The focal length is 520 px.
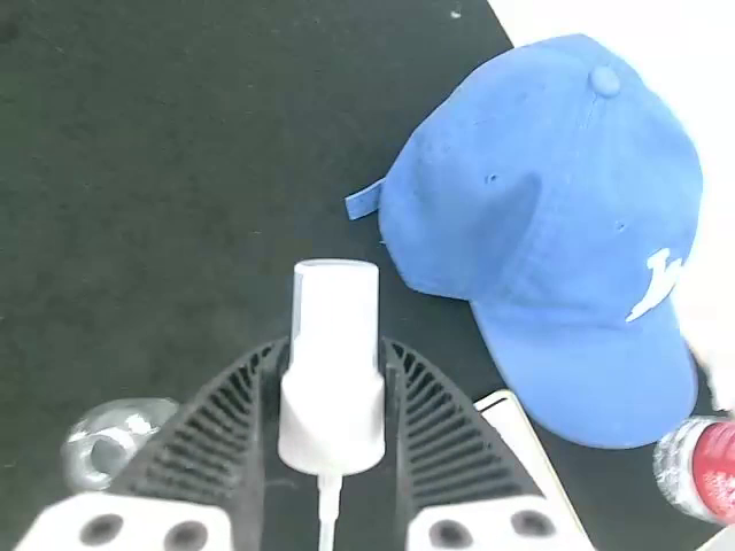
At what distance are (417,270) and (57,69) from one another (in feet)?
0.819

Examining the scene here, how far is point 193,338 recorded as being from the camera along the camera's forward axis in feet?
0.977

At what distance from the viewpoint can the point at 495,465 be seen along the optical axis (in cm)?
9.1

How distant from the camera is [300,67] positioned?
354 millimetres

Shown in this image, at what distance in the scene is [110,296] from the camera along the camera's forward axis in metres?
0.295

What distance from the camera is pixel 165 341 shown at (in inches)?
11.61

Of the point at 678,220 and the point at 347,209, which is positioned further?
the point at 347,209

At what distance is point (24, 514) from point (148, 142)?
21.5 cm

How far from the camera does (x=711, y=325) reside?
0.368 metres

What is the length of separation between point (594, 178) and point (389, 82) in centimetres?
17.3

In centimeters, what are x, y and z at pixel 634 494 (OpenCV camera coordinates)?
(17.3, 14.2, 33.0)

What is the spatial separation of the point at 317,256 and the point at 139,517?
0.254 metres

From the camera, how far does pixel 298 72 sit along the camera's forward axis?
353 mm

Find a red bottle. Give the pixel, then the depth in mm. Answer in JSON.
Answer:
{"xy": [703, 465], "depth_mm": 306}

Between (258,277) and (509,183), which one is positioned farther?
(258,277)

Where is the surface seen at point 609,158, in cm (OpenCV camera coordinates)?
(11.8, -5.3, 24.8)

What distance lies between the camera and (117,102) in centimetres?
32.1
